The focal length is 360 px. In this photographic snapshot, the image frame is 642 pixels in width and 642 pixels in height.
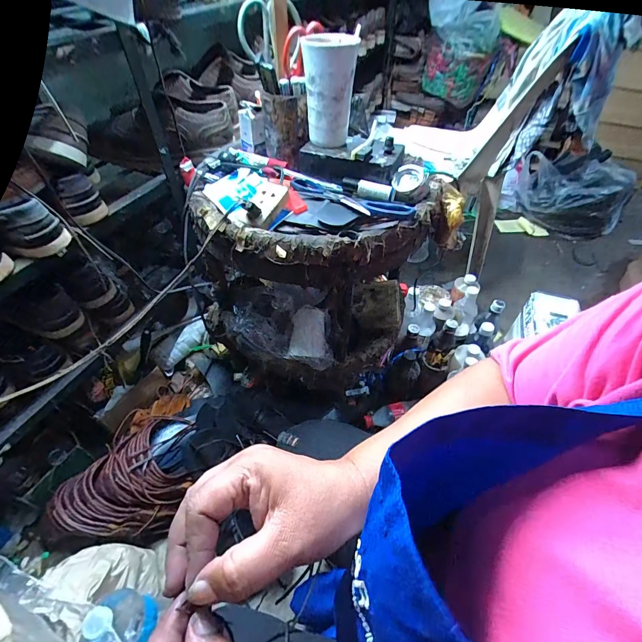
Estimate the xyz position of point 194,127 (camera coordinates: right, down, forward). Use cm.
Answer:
(-24.1, -36.7, 67.4)

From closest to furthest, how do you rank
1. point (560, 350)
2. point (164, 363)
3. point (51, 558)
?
1. point (560, 350)
2. point (51, 558)
3. point (164, 363)

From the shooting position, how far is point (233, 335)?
0.682 metres

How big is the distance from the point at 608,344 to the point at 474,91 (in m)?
1.765

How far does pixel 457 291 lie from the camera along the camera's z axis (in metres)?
1.053

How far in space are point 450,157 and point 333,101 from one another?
2.358 feet

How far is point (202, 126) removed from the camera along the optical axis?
672mm

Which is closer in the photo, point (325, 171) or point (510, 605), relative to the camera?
point (510, 605)

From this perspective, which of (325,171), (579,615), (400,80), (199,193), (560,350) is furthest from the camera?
(400,80)

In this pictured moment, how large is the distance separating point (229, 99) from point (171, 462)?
0.767m

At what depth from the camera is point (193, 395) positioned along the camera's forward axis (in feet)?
3.080

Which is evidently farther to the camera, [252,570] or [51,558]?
[51,558]

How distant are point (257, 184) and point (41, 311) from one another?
0.426 metres

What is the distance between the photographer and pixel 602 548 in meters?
0.156

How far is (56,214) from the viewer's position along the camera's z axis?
0.528m

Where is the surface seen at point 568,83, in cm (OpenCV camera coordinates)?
(52.2, -50.1, 74.9)

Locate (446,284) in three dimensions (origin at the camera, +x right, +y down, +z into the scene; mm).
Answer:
(431, -126, 1225)

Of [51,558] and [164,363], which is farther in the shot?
[164,363]

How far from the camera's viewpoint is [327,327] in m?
0.661

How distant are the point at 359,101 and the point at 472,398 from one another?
52.41 inches

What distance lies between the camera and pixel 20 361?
61.2cm

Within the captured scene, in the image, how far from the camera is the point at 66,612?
0.506m

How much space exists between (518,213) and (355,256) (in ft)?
4.478
